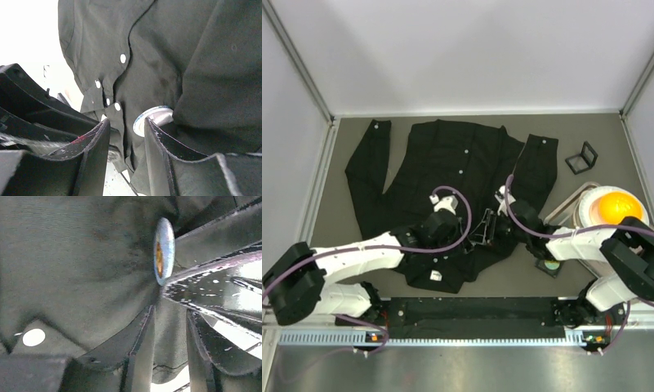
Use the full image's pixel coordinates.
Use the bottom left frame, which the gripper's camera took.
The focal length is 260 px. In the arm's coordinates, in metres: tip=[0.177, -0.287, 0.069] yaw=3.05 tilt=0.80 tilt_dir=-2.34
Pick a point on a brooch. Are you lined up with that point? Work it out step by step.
Brooch: pixel (163, 250)
Going straight down, the gripper lands at: (135, 290)
Error right in the image ≈ 0.008 m
Error up in the image ≈ 0.032 m
Image right, in the arm's axes = (cos(yaw), sin(yaw)) = (cos(3.05), sin(3.05)) = (-0.996, 0.091)
Image up, in the arm's axes = (-sin(yaw), cos(yaw)) = (-0.091, -0.996)
Move = error right × image right + error up × image up = 0.008 × (-0.996, 0.091) + 0.032 × (-0.091, -0.996) = (-0.011, -0.031) m
New position = tip + move = (0.177, -0.287) + (-0.011, -0.031) = (0.166, -0.318) m
Distance to move = √((-0.011)² + (-0.031)²) = 0.033 m
Lined up (within 0.02 m)? 0.033 ≥ 0.02, so no
